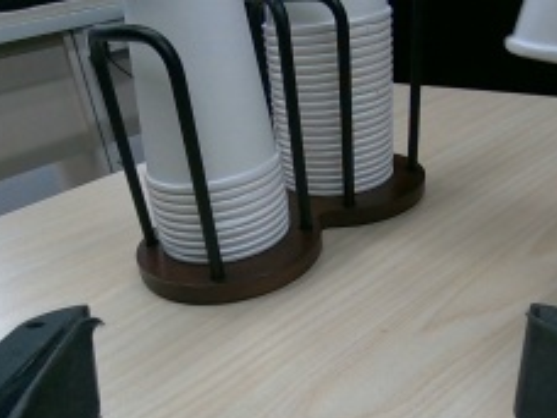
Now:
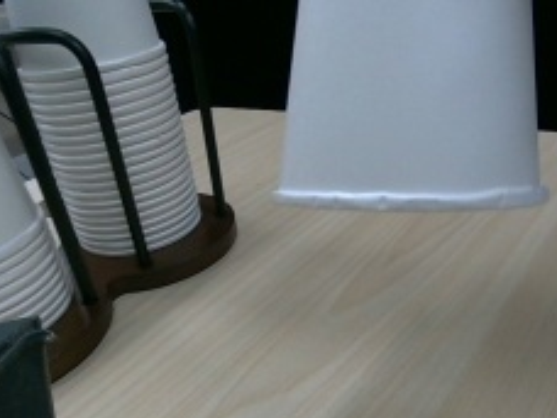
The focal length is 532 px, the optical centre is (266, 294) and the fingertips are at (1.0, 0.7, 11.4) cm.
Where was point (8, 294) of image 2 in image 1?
[253, 210]
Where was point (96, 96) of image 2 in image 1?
[341, 47]
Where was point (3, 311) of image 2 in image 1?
[243, 225]
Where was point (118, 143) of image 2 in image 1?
[350, 91]
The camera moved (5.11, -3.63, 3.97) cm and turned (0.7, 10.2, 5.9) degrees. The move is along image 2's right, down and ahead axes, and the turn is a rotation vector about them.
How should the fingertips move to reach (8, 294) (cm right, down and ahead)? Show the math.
In image 1: (253, 210)
Lens distortion: small
With the camera's turn undone = (253, 210) rotated by (-0.7, -10.2, -5.9) degrees = (149, 222)
Disparity in x = 149 - 8 = 141 px
Pixels from centre = 149 - 266 = -117 px
Depth = (focal length × move right - pixels from centre × move ahead) / disparity = (532 × 5.11 - (-117) × 3.97) / 141 = (2718.52 - (-464.49)) / 141 = 3183.01 / 141 = 22.6 cm
Right of the camera = (x - centre x) × depth / focal length = (8 - 266) × 22.6 / 532 = -11.0 cm
Down from the camera = (y - centre y) × depth / focal length = (294 - 294) × 22.6 / 532 = 0.0 cm
Offset = (right, down, depth) - fingertips = (-11.0, 0.0, 22.6) - (1.0, 0.7, 11.4) = (-12.0, -0.7, 11.2) cm
If I closed now, would that point be between the fingertips? no
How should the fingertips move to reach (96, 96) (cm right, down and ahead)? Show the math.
In image 1: (341, 47)
Lens distortion: small
With the camera's turn undone = (341, 47) rotated by (-0.7, -10.2, -5.9) degrees = (221, 55)
Disparity in x = 221 - 96 = 125 px
Pixels from centre = 221 - 266 = -45 px
Depth = (focal length × move right - pixels from centre × move ahead) / disparity = (532 × 5.11 - (-45) × 3.97) / 125 = (2718.52 - (-178.65)) / 125 = 2897.17 / 125 = 23.2 cm
Right of the camera = (x - centre x) × depth / focal length = (96 - 266) × 23.2 / 532 = -7.4 cm
Down from the camera = (y - centre y) × depth / focal length = (96 - 294) × 23.2 / 532 = -8.6 cm
Offset = (right, down, depth) - fingertips = (-7.4, -8.6, 23.2) - (1.0, 0.7, 11.4) = (-8.4, -9.3, 11.8) cm
If I closed now, would that point be between the fingertips? no
